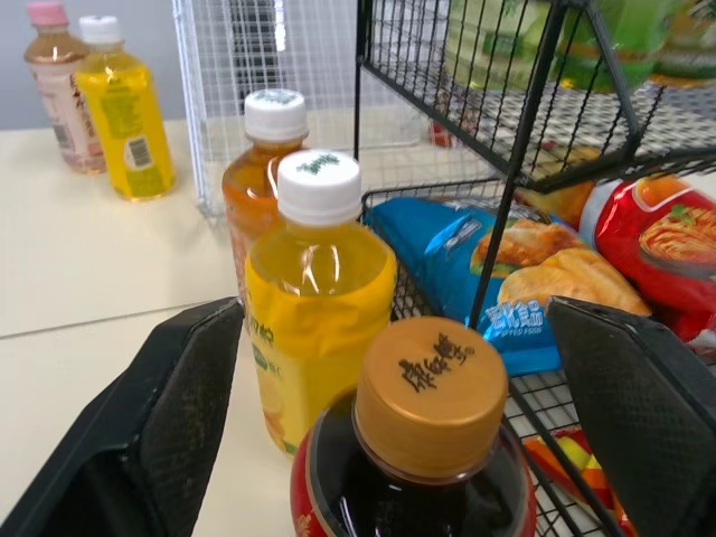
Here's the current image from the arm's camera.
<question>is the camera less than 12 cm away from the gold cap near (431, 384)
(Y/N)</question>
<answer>Y</answer>
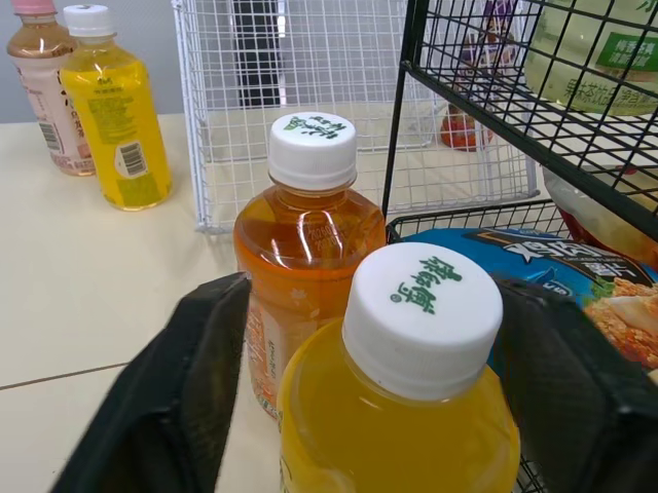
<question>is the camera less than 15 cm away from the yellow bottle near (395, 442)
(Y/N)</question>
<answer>Y</answer>
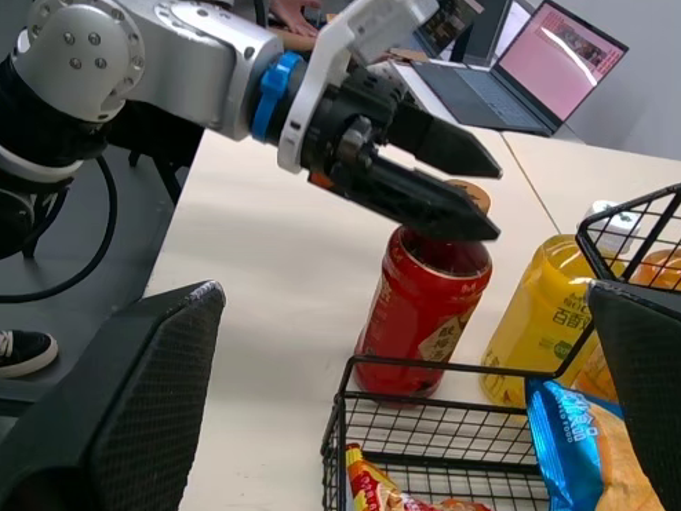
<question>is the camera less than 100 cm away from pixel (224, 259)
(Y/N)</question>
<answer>Y</answer>
